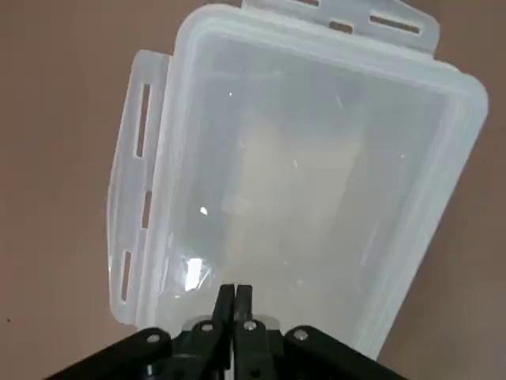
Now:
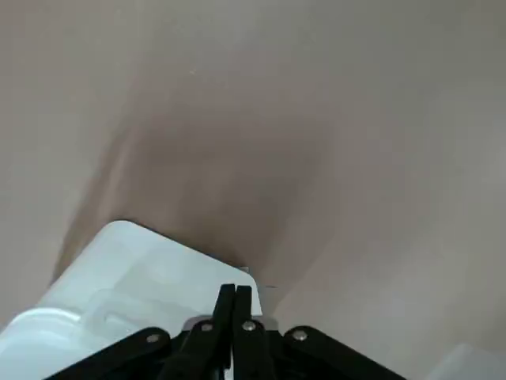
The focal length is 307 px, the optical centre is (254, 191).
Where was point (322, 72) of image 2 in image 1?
out of view
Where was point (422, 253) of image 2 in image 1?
out of view
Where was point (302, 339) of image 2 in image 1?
on the gripper
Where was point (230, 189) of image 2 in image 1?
out of view
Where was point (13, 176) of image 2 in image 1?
[140, 40]
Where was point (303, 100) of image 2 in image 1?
out of view
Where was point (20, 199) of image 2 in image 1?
[149, 62]
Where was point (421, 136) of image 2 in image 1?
out of view
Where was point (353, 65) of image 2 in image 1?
out of view
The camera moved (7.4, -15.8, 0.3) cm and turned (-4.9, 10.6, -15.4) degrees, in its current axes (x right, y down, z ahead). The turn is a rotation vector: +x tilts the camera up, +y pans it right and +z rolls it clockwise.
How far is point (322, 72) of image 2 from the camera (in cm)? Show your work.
Same point in image 1: out of view, so can't triangulate
Depth by eye ≈ 20.0 cm
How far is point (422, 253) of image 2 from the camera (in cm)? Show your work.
Same point in image 1: out of view, so can't triangulate
Depth by eye ≈ 26.4 cm
